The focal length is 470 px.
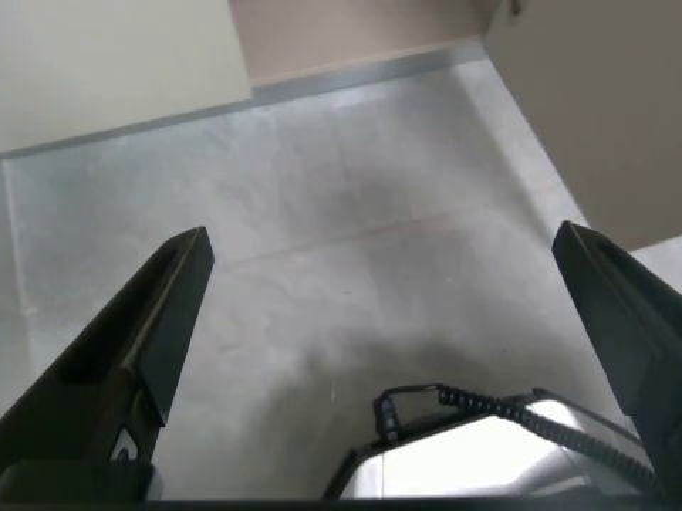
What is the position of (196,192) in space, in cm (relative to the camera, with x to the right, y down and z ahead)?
(-24.2, -10.6, 78.5)

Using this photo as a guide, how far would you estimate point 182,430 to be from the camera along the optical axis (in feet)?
2.297

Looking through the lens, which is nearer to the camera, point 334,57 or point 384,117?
point 334,57

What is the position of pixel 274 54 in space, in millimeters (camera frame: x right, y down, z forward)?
(-91, -277, 642)

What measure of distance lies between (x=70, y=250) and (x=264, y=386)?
1.269 ft

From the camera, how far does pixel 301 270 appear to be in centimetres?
76.9

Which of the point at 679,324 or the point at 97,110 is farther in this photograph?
the point at 97,110

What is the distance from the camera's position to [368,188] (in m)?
0.801

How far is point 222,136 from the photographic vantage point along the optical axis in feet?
2.617

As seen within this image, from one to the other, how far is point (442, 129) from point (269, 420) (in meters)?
0.573

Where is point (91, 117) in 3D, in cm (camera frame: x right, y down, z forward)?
(-34.2, -19.0, 64.0)

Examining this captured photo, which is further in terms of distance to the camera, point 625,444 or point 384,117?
point 384,117

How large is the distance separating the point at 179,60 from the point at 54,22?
0.136 m

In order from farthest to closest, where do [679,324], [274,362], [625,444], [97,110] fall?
[274,362], [97,110], [625,444], [679,324]

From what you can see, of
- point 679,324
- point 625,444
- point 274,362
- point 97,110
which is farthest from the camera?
point 274,362

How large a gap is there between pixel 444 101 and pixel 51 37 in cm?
60.0

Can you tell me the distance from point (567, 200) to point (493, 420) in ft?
1.595

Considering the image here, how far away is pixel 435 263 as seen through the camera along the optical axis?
0.779 meters

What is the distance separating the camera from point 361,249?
0.780 metres

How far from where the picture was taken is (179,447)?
698mm

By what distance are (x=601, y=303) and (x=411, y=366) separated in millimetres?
663

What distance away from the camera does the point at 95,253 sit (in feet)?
2.493

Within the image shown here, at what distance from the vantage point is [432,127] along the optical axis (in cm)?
82.6
